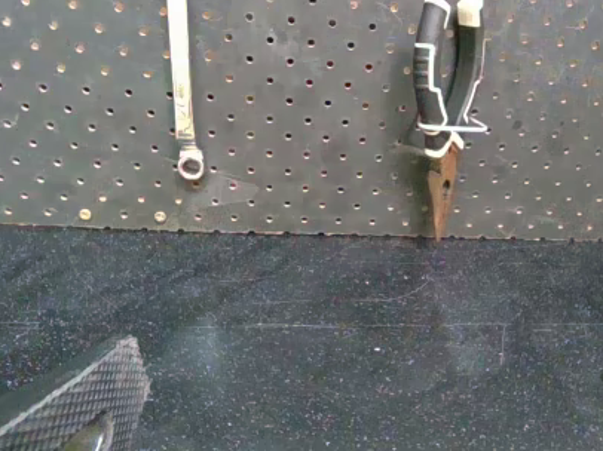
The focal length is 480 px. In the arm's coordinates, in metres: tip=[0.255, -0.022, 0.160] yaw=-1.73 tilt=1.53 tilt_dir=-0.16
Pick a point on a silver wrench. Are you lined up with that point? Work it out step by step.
Silver wrench: at (177, 52)
Going straight down, the gripper lands: below the picture
Offset right in the picture ≈ -0.132 m
Offset up in the picture ≈ 0.226 m
Picture right, in the arm's axes = (cos(yaw), sin(yaw)) = (cos(-1.73), sin(-1.73)) = (-0.159, -0.987)
Picture up, in the arm's axes = (-sin(yaw), cos(yaw)) = (0.987, -0.159)
Move = offset right × picture right + offset up × picture up = -0.132 × (-0.159, -0.987) + 0.226 × (0.987, -0.159) = (0.244, 0.094) m
Target = tip + move = (0.255, -0.022) + (0.244, 0.094) = (0.499, 0.072) m
Length of the move = √(0.244² + 0.094²) = 0.261 m
Lined up (within 0.02 m)? 0.261 ≥ 0.02, so no
